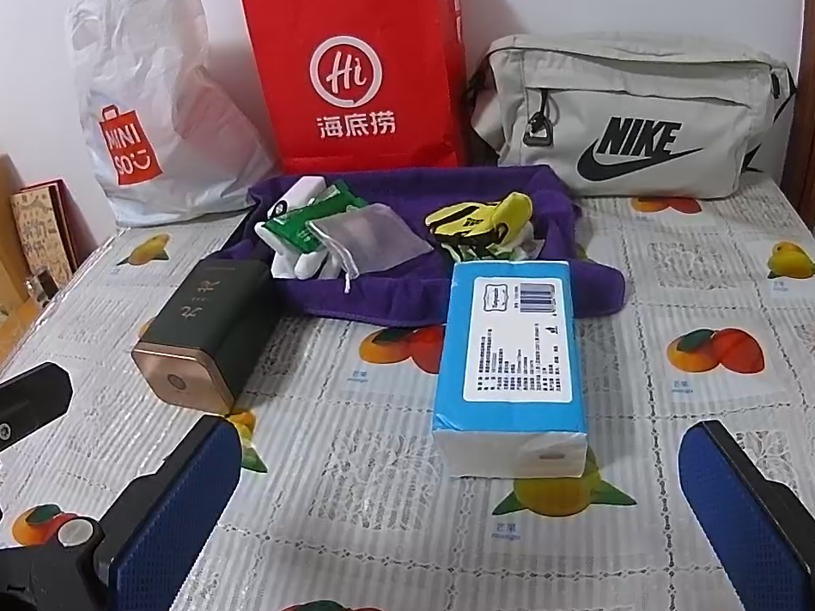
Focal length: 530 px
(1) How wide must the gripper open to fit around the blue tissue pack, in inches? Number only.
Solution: 3.4
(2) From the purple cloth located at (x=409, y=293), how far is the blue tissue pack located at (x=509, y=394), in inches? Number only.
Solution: 6.0
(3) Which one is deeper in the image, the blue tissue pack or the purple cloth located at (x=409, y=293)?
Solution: purple cloth
